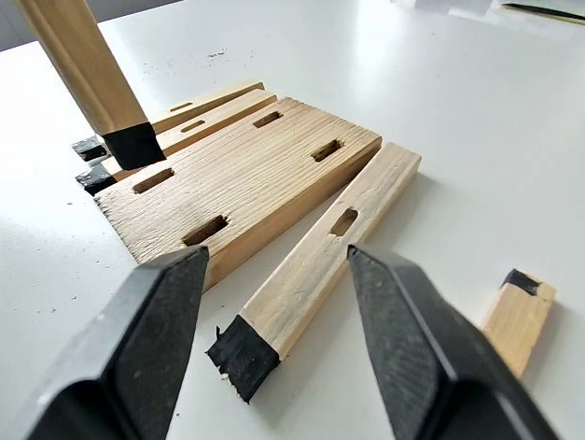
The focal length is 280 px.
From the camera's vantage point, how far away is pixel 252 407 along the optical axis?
0.455 feet

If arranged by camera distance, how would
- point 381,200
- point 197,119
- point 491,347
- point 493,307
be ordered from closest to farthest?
point 491,347
point 493,307
point 381,200
point 197,119

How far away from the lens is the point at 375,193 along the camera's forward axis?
20.7 cm

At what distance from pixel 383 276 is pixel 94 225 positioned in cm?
25.8

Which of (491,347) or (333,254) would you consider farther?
(333,254)

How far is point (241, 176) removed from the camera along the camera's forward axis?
228 mm

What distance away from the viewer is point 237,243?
0.596 ft

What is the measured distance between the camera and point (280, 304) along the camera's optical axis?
0.500 ft

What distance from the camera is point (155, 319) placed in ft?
0.208

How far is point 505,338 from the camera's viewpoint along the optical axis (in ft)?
0.448

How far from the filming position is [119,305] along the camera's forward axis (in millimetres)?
61

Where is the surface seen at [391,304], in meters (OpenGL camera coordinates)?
(0.024, -0.021, -0.068)

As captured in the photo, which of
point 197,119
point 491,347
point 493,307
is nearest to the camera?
point 491,347

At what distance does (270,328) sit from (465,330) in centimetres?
10.5

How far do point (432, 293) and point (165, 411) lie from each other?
2.74 inches

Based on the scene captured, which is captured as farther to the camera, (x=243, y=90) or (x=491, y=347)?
(x=243, y=90)

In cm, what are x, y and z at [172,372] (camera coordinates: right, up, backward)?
(-3.1, -3.9, -7.0)

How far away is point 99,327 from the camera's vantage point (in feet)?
0.185

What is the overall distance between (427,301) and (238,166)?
20.0 centimetres

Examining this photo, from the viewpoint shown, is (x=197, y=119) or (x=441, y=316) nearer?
(x=441, y=316)

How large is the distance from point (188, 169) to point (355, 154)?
0.461ft

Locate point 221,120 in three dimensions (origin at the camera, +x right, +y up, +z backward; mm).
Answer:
(-75, 105, -305)
